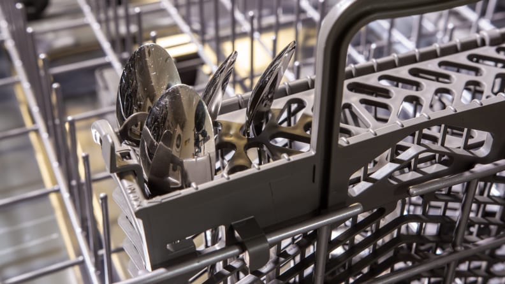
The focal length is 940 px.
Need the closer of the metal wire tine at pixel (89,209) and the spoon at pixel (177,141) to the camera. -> spoon
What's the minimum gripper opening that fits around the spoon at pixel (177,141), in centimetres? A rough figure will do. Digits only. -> 4
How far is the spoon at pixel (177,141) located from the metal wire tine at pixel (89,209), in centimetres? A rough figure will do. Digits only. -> 11
